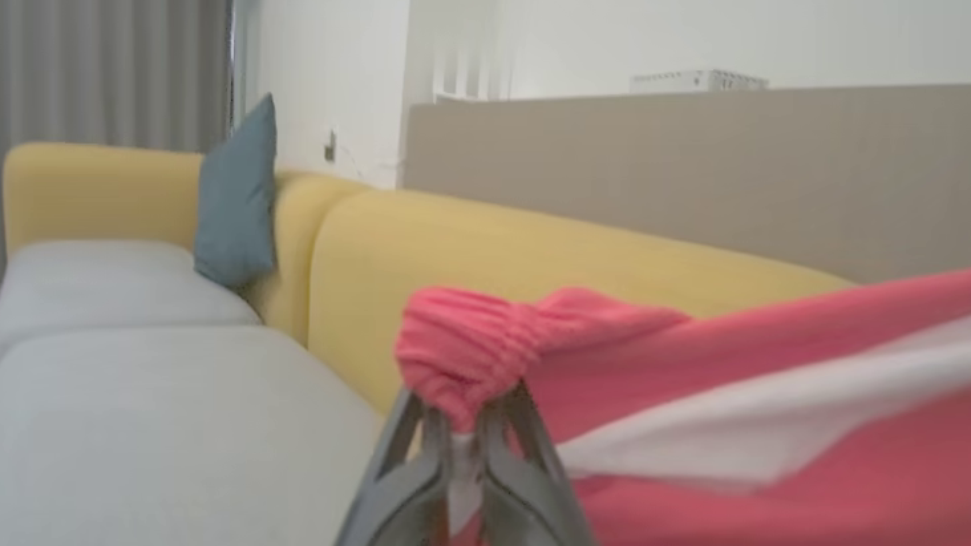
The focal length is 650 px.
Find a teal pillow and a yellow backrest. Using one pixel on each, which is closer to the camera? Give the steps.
Teal pillow: pixel (237, 172), depth: about 167.4 cm
Yellow backrest: pixel (401, 238), depth: about 112.6 cm
Depths: 112.6 < 167.4
Answer: yellow backrest
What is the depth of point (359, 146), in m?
1.968
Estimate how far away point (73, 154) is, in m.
2.329
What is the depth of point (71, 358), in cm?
109.5
